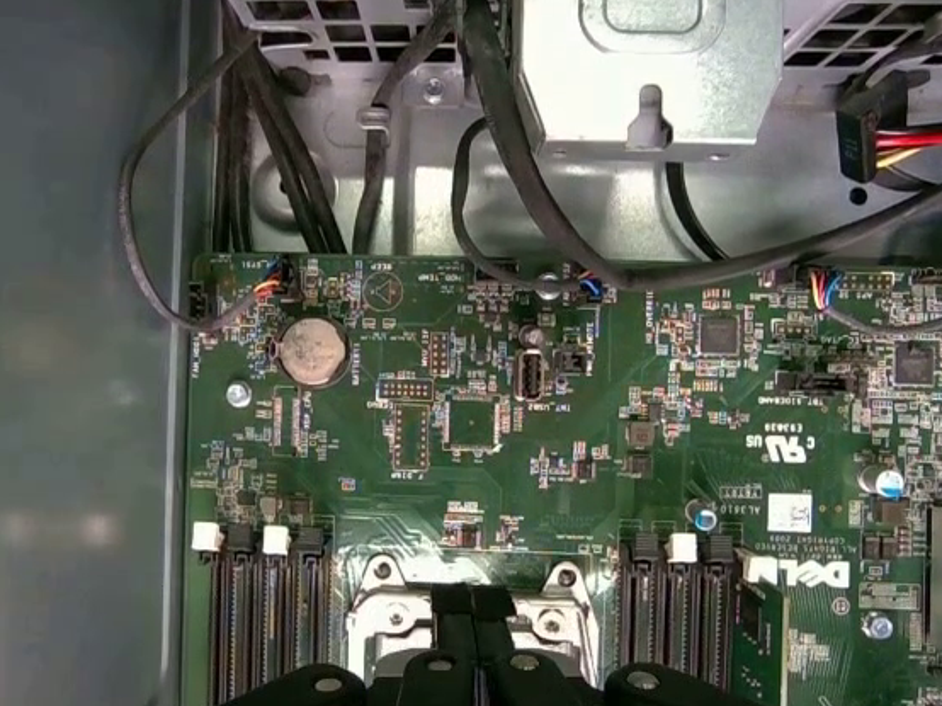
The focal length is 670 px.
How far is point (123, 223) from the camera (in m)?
0.168
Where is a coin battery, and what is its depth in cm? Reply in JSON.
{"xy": [312, 349], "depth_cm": 20.2}
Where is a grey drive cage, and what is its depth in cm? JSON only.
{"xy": [652, 38], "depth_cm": 12.3}
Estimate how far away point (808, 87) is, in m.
0.217
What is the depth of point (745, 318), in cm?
20.2
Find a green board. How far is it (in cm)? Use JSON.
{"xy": [568, 446], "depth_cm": 20.4}
